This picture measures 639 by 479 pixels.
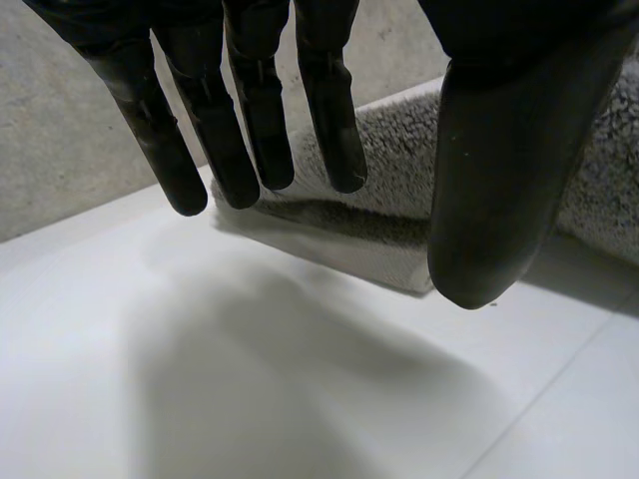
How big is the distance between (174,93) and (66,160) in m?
0.162

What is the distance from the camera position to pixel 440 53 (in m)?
0.790

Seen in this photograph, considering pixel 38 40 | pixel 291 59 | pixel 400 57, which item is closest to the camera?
pixel 38 40

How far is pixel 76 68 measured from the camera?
1.538 ft

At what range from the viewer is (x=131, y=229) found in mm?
350

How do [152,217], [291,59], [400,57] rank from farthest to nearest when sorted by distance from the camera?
[400,57] > [291,59] > [152,217]

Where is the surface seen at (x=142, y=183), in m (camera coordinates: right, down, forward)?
(-0.246, -0.083, 0.539)

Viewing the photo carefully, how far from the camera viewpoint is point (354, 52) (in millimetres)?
679

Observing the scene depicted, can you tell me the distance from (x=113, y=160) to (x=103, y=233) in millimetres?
190

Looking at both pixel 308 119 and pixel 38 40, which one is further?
pixel 308 119

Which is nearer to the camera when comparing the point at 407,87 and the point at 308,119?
the point at 308,119

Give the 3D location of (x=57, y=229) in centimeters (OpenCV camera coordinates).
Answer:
(-30.7, -1.6, 45.4)

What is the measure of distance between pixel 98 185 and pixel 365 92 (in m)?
0.468

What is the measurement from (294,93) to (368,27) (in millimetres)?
193

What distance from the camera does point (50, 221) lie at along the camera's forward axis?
1.604 ft

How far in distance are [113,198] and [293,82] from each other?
0.324 meters

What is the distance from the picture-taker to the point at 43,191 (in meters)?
0.479

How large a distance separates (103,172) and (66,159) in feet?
0.141

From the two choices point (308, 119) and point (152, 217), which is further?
point (308, 119)

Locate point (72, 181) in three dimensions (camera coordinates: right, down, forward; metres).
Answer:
(-0.315, -0.078, 0.494)

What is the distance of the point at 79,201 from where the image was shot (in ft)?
1.650

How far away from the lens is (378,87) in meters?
0.724

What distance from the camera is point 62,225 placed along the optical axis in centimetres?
46.4
